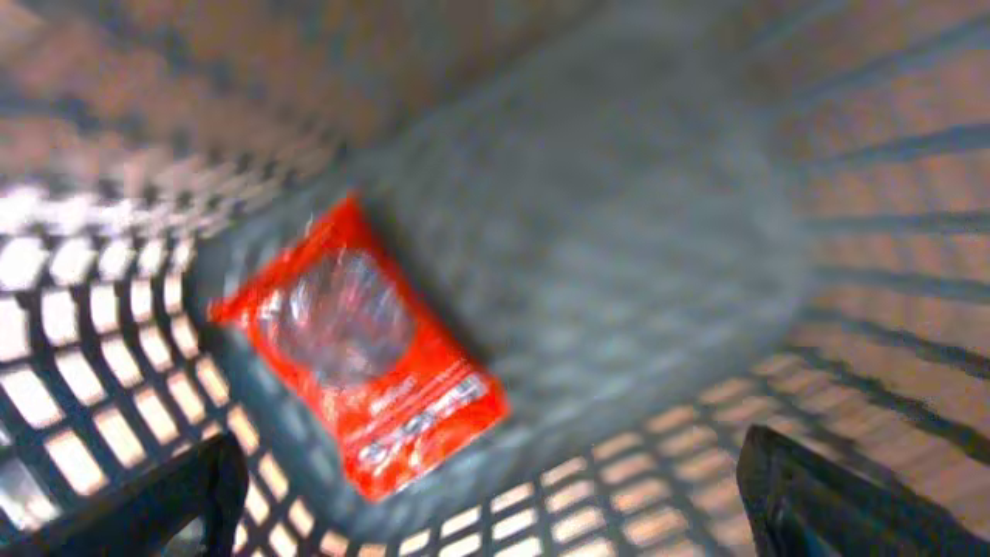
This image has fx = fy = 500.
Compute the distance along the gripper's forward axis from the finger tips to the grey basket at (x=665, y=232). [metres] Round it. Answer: 0.21 m
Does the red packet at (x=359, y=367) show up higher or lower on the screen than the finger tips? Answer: higher
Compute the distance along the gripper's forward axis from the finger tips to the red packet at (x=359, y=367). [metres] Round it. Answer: 0.18 m
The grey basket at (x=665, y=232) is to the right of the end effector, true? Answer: yes
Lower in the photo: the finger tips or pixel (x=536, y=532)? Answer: pixel (x=536, y=532)
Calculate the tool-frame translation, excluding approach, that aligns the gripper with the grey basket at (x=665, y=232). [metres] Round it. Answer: right: 0.10 m, down: 0.04 m
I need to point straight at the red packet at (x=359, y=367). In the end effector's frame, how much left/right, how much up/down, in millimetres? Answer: left: 84 mm, down: 111 mm
